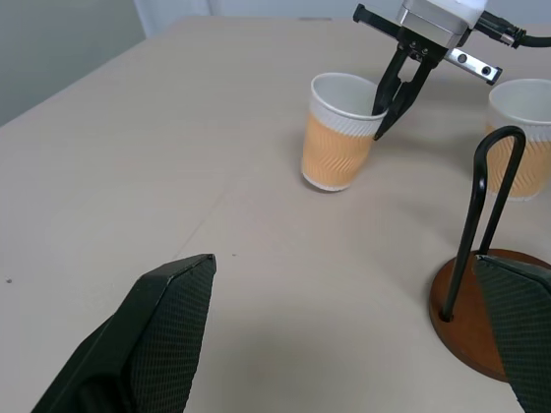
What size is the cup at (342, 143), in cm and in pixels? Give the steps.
True size ≈ 10.5 cm
Opposite edges: (337, 191), (351, 74)
Size in the image = √((351 − 337)² + (191 − 74)²) = 118 px
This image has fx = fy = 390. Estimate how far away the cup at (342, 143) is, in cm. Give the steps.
Depth = focal length × true size ÷ size in the image = 390 × 10.5 ÷ 118 = 34.7 cm
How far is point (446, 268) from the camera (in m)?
0.301
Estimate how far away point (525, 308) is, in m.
0.080
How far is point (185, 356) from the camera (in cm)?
8.1
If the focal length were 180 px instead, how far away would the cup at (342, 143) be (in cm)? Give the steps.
Depth = focal length × true size ÷ size in the image = 180 × 10.5 ÷ 118 = 16.0 cm
